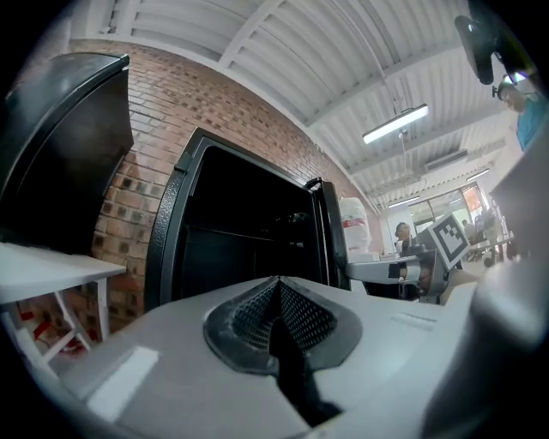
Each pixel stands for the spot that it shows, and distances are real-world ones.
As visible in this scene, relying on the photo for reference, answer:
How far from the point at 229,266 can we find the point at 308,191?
1.290ft

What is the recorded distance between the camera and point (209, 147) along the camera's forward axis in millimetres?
210

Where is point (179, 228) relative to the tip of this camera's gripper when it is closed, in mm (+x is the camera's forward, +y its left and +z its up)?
(37, 135, 37)

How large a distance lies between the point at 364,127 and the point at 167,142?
9.110 feet

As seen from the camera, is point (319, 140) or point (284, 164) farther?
point (319, 140)

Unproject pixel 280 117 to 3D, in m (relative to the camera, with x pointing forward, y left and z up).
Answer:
(1.268, -0.044, 1.130)

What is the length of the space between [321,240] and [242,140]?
81.9cm

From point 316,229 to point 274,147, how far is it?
2.988ft

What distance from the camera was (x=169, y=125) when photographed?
47.8 centimetres

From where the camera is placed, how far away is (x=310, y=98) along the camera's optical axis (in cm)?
145.1

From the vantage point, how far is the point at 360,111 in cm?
152.4

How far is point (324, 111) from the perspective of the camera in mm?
1579

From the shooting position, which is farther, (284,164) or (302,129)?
(302,129)

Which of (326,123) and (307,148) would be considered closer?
(307,148)

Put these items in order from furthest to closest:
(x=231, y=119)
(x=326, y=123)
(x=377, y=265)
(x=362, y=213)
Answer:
(x=326, y=123)
(x=362, y=213)
(x=231, y=119)
(x=377, y=265)

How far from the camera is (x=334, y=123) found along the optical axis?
5.962ft

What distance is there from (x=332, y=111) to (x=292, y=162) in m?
1.300

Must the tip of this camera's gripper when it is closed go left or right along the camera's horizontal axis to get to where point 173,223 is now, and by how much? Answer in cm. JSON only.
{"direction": "left", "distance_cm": 14.1}

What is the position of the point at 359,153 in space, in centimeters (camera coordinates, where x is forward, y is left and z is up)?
(236.9, -181.8, 136.7)

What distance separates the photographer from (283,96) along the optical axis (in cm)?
144.6

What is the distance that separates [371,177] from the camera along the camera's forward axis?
306.4 centimetres

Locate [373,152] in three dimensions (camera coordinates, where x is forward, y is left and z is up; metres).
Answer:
(2.299, -2.155, 1.411)

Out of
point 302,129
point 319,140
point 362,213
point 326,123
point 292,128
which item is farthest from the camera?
point 319,140

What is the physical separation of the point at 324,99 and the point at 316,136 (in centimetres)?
67.1

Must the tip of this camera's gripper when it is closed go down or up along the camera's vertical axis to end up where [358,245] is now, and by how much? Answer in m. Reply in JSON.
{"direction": "down", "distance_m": 0.175}

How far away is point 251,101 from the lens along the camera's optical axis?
1.003 m

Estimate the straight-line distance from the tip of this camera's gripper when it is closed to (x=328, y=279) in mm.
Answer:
241
